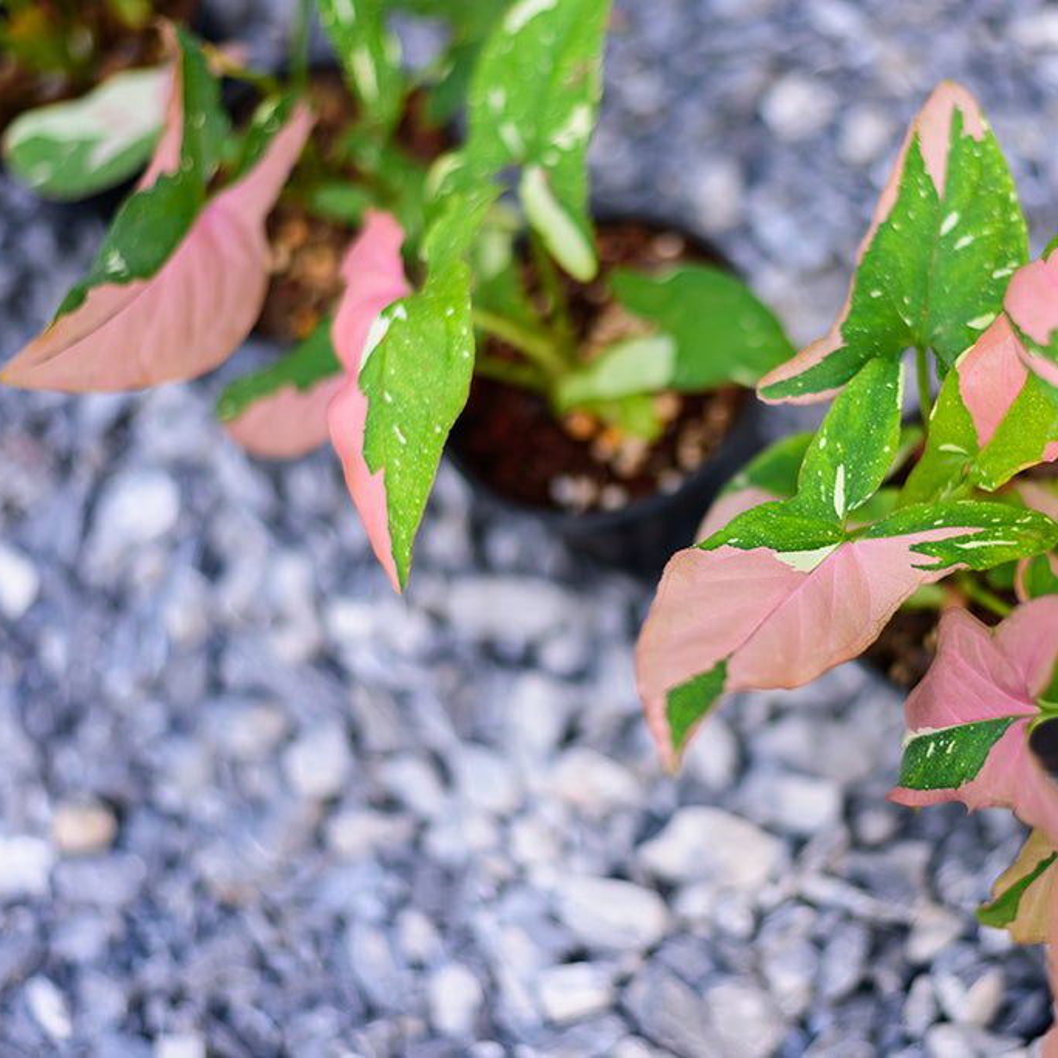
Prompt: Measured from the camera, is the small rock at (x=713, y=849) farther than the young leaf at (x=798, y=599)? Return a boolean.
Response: true

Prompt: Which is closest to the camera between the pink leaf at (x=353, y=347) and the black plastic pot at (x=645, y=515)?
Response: pink leaf

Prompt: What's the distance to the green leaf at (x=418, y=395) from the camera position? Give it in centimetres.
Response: 41.7

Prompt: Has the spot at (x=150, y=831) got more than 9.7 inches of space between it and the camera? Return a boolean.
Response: true

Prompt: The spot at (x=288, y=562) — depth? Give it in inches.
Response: 24.2

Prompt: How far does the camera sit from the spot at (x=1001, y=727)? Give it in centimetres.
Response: 40.7

